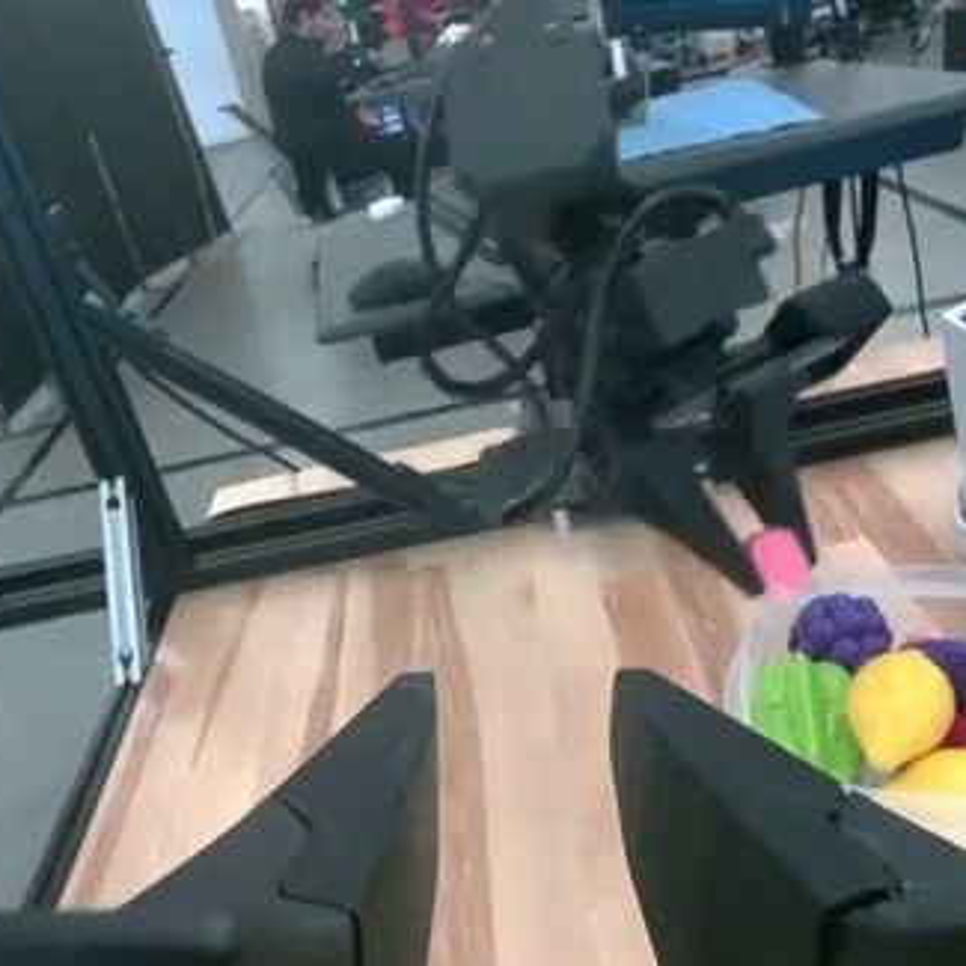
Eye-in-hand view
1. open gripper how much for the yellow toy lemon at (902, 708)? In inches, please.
Approx. 1.8 in.
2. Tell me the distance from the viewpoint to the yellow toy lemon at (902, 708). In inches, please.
Approx. 16.0 in.
